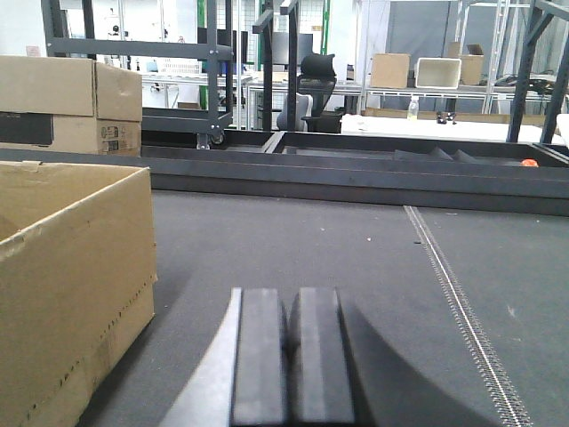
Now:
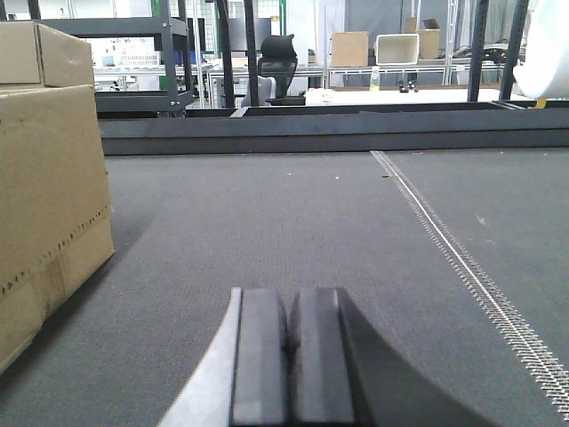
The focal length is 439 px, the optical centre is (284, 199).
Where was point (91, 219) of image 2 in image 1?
[137, 292]
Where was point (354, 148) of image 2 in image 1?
[387, 201]
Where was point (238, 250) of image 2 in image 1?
hidden
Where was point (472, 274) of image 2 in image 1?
[498, 383]
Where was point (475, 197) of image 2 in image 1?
[506, 280]
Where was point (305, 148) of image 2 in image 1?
[339, 197]
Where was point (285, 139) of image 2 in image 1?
[320, 187]
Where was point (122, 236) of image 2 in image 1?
[161, 295]
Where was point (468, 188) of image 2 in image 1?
[500, 266]
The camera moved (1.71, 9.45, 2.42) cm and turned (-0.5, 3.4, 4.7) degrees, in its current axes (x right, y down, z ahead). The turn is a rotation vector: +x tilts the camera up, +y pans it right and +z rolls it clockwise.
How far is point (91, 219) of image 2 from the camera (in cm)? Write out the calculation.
Match in image 1: (137, 292)
Lens distortion: small
Corrected for the turn = (137, 292) rotated by (0.5, -3.4, -4.7) degrees = (116, 303)
Shift in y = 303 − 219 = 84 px
Pixels from centre = 303 − 199 = 104 px
Depth = (focal length × move down − pixels from centre × move ahead) / shift = (439 × 9.45 − 104 × 2.42) / 84 = (4148.55 − 251.68) / 84 = 3896.87 / 84 = 46.4 cm
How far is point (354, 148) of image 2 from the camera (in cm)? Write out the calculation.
Match in image 1: (387, 201)
Lens distortion: small
Corrected for the turn = (387, 201) rotated by (0.5, -3.4, -4.7) degrees = (360, 190)
Shift in y = 190 − 148 = 42 px
Pixels from centre = 190 − 199 = -9 px
Depth = (focal length × move down − pixels from centre × move ahead) / shift = (439 × 9.45 − (-9) × 2.42) / 42 = (4148.55 − (-21.78)) / 42 = 4170.33 / 42 = 99.3 cm
